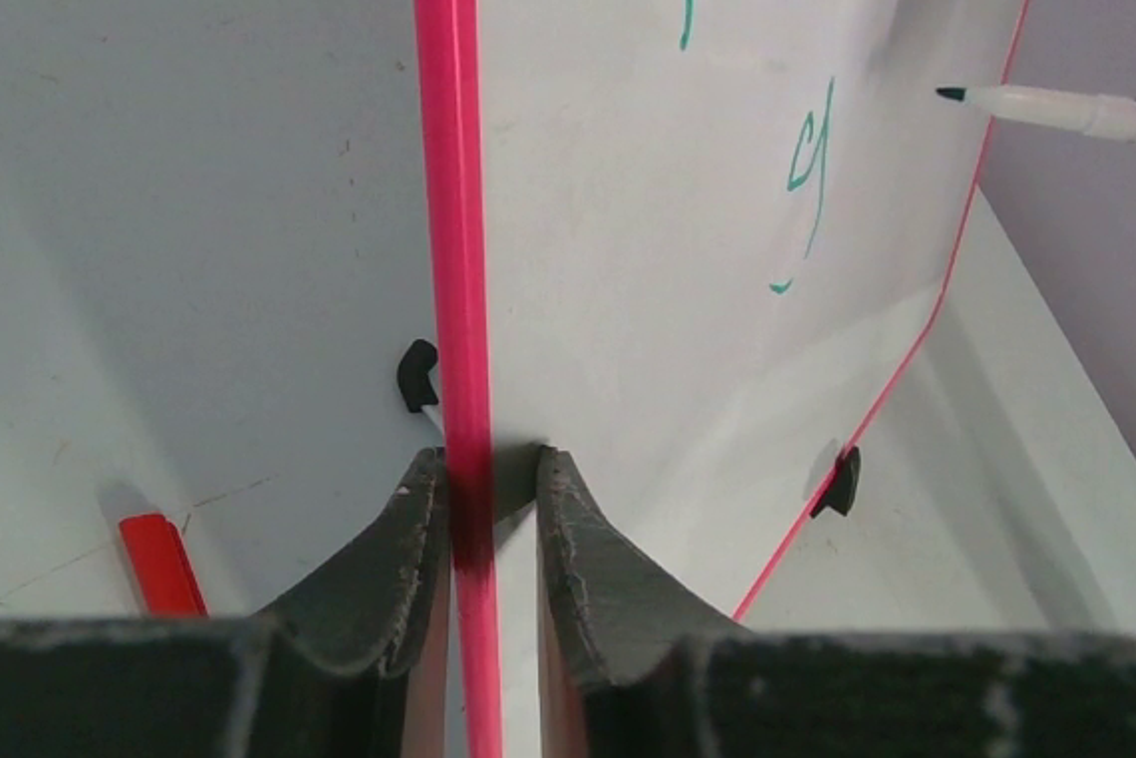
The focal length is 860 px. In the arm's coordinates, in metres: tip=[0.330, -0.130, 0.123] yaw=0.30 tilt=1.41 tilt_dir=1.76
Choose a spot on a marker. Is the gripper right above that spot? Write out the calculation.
Marker: pixel (1115, 118)
Where the gripper would land: (254, 611)
Offset right in the image ≈ 0.127 m
Offset up in the image ≈ 0.093 m
Image right, in the arm's axes = (cos(yaw), sin(yaw)) = (cos(0.30), sin(0.30)) = (0.955, 0.296)
Image up, in the arm's axes = (-sin(yaw), cos(yaw)) = (-0.296, 0.955)
Move = offset right × image right + offset up × image up = 0.127 × (0.955, 0.296) + 0.093 × (-0.296, 0.955) = (0.094, 0.126) m
Target = tip + move = (0.330, -0.130) + (0.094, 0.126) = (0.424, -0.004) m
Length of the move = √(0.094² + 0.126²) = 0.157 m
Lined up (within 0.02 m)? 0.157 ≥ 0.02, so no
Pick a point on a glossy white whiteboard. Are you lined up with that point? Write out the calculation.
Glossy white whiteboard: pixel (728, 24)
Where the gripper would land: (254, 611)
Offset right in the image ≈ 0.014 m
Offset up in the image ≈ 0.070 m
Image right, in the arm's axes = (cos(yaw), sin(yaw)) = (cos(0.30), sin(0.30)) = (0.955, 0.296)
Image up, in the arm's axes = (-sin(yaw), cos(yaw)) = (-0.296, 0.955)
Move = offset right × image right + offset up × image up = 0.014 × (0.955, 0.296) + 0.070 × (-0.296, 0.955) = (-0.007, 0.071) m
Target = tip + move = (0.330, -0.130) + (-0.007, 0.071) = (0.323, -0.059) m
Length of the move = √((-0.007)² + 0.071²) = 0.071 m
Lined up (within 0.02 m)? 0.071 ≥ 0.02, so no
